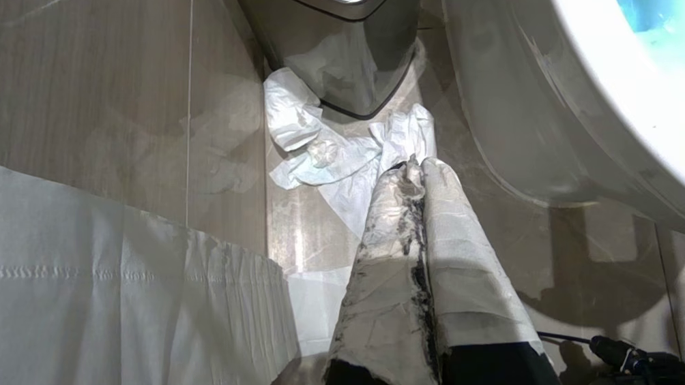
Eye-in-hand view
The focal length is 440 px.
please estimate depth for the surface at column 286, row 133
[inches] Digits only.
29.0
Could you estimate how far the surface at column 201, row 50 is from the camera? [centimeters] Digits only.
51.4
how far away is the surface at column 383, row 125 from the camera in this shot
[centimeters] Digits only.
73.5
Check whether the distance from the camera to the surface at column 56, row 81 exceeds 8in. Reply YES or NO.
YES
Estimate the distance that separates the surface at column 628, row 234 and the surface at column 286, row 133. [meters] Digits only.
0.561
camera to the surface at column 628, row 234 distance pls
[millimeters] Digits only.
650
